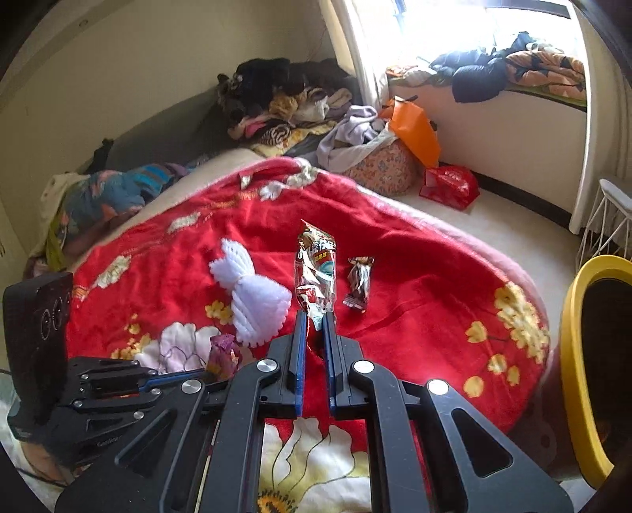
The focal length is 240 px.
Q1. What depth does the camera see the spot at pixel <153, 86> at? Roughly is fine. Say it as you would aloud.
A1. five feet

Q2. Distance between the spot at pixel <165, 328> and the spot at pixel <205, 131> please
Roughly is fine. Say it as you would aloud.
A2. seven feet

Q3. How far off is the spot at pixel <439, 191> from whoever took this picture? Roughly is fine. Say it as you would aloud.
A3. four feet

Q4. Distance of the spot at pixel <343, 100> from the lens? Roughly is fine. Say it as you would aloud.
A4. five feet

